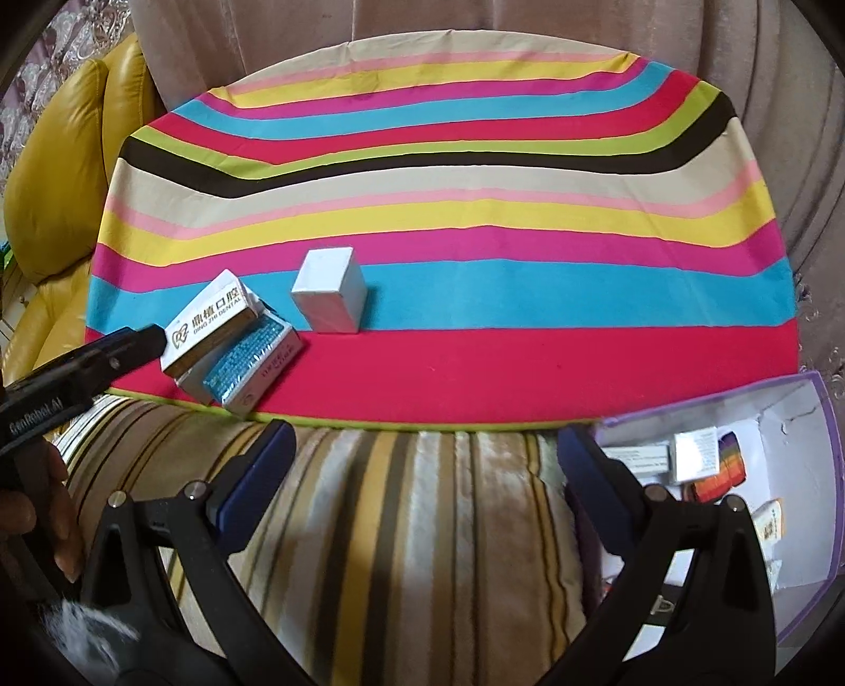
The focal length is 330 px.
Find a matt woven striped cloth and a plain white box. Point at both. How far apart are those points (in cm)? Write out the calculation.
Matt woven striped cloth: at (448, 221), depth ≈ 29.7 cm
Plain white box: at (330, 289), depth ≈ 19.5 cm
Difference in the image plane ≈ 11.2 cm
Depth difference = 29.7 - 19.5 = 10.2 cm
Straight-line distance = √(difference in the image plane² + depth difference²) = √(11.2² + 10.2²) = 15.1 cm
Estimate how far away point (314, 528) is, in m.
0.12
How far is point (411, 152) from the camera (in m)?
0.40
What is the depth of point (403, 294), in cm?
24.9
